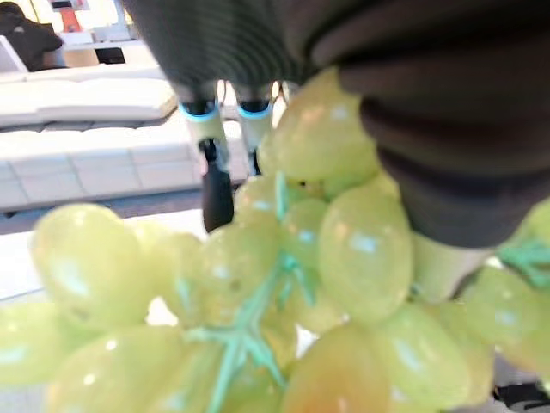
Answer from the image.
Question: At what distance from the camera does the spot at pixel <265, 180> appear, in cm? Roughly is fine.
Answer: 9 centimetres

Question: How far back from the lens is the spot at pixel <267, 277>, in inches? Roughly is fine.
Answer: 3 inches

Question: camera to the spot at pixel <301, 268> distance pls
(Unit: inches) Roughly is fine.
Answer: 3 inches

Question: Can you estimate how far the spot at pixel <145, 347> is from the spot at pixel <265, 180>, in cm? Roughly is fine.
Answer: 6 centimetres

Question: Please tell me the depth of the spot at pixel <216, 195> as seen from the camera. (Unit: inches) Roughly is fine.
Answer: 4 inches

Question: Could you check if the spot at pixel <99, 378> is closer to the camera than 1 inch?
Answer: No

